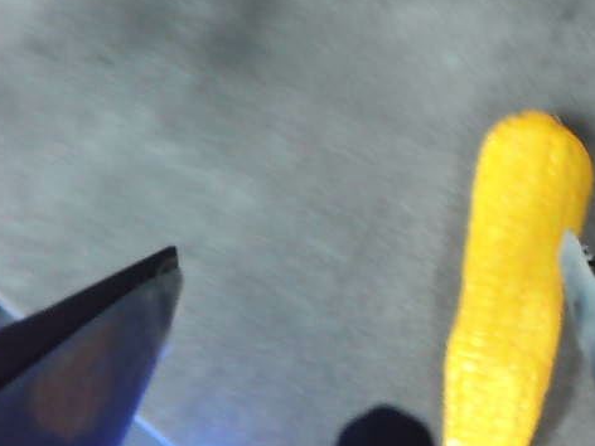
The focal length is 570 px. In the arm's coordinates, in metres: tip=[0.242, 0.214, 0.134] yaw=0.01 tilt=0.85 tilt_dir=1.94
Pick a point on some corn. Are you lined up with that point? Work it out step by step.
Corn: pixel (533, 180)
Spot straight below the gripper: (461, 313)
Gap right in the image ≈ 0.030 m
Gap up in the image ≈ 0.048 m
Image right, in the arm's axes = (cos(yaw), sin(yaw)) = (cos(0.01), sin(0.01)) = (1.000, 0.010)
Image up, in the arm's axes = (-sin(yaw), cos(yaw)) = (-0.010, 1.000)
Move = gap right · image right + gap up · image up = 0.030 · (1.000, 0.010) + 0.048 · (-0.010, 1.000) = (0.030, 0.048) m
New position = tip + move = (0.242, 0.214) + (0.030, 0.048) = (0.272, 0.262) m
Distance to move = √(0.030² + 0.048²) = 0.057 m
Lined up (within 0.02 m)? 0.057 ≥ 0.02, so no
